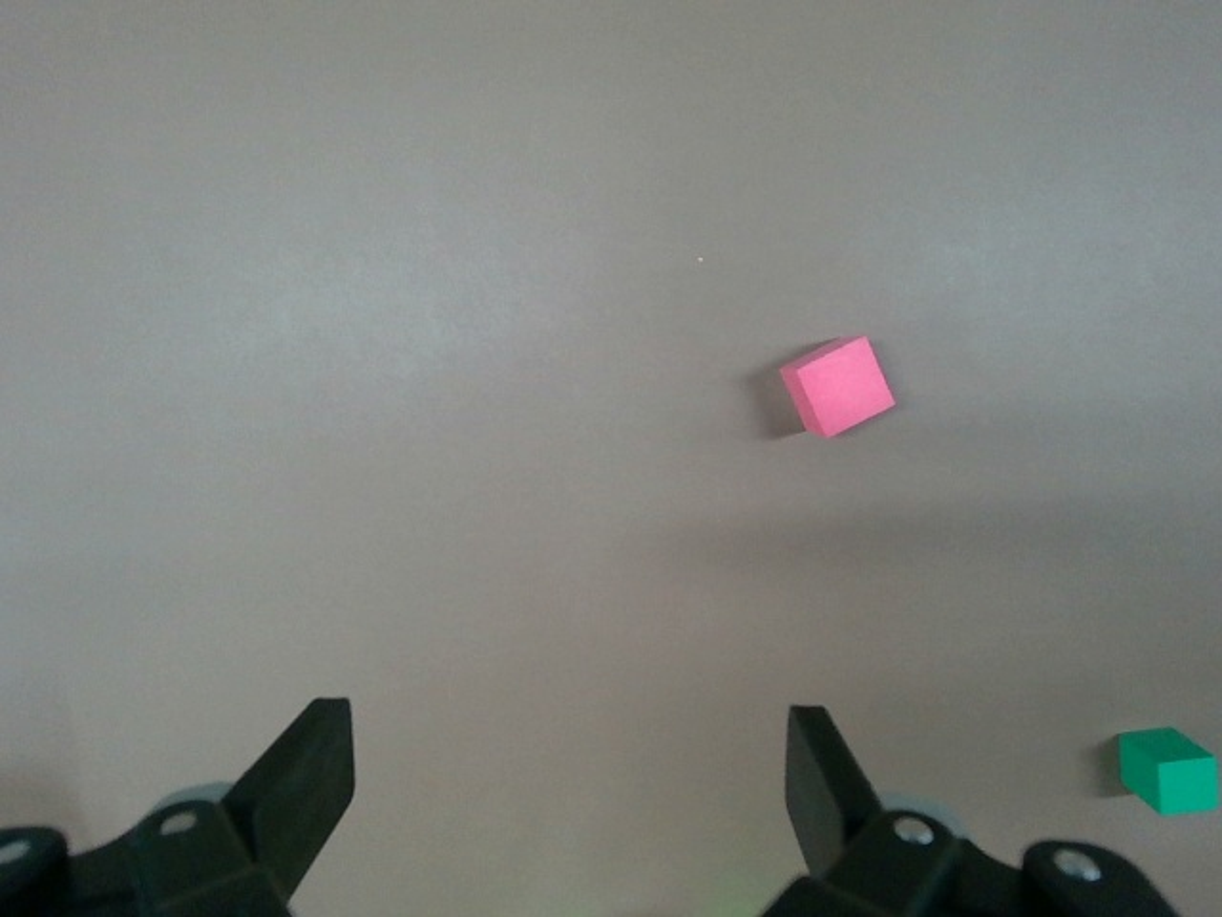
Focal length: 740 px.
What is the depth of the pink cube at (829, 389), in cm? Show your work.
Physical size: about 6.9 cm
Edges: (796, 405), (880, 366)
Size in pixels = sqrt((880 - 796)^2 + (405 - 366)^2) = 93 px
Distance from the camera = focal length * physical size / size in pixels = 740 * 6.9 / 93 = 54.9 cm
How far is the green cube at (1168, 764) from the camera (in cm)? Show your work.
Physical size: about 7.2 cm
Edges: (1165, 728), (1172, 813)
Size in pixels = sqrt((1172 - 1165)^2 + (813 - 728)^2) = 85 px
Distance from the camera = focal length * physical size / size in pixels = 740 * 7.2 / 85 = 62.7 cm
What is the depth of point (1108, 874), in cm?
9.3
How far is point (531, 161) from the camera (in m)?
0.603
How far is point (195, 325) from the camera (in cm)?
62.6
